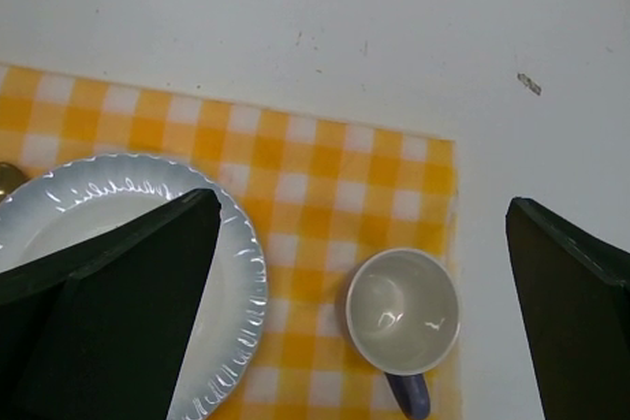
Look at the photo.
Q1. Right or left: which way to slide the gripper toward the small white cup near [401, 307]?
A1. right

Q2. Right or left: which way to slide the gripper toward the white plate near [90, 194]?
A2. left

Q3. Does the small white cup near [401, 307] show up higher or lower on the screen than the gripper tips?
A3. lower

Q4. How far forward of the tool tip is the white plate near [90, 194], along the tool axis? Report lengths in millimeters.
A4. 140 millimeters

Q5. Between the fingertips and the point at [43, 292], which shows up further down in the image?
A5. the point at [43, 292]

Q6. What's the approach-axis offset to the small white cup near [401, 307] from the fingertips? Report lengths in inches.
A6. 3.4 inches

